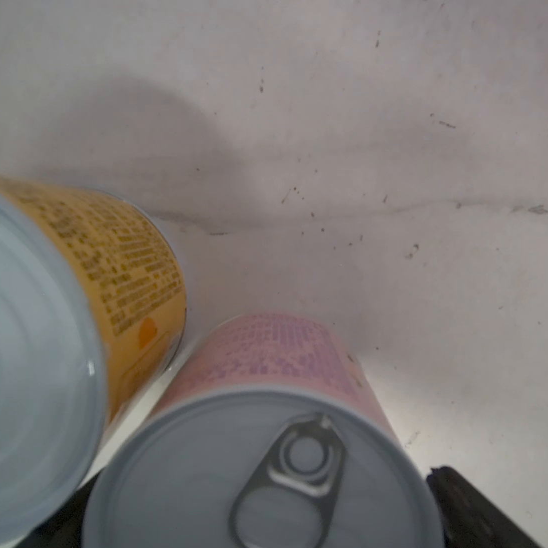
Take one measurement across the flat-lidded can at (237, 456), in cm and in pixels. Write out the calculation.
Physical size: about 5.9 cm
Edge pixels: (115, 456), (407, 456)
Apparent size = 407 - 115 = 292 px
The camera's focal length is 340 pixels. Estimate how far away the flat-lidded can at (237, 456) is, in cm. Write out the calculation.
Depth = focal length * physical size / apparent size = 340 * 5.9 / 292 = 6.9 cm
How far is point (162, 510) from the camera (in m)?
0.069
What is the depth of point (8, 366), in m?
0.065
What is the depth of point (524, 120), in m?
0.110
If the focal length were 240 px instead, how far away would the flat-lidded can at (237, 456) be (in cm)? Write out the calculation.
Depth = focal length * physical size / apparent size = 240 * 5.9 / 292 = 4.8 cm
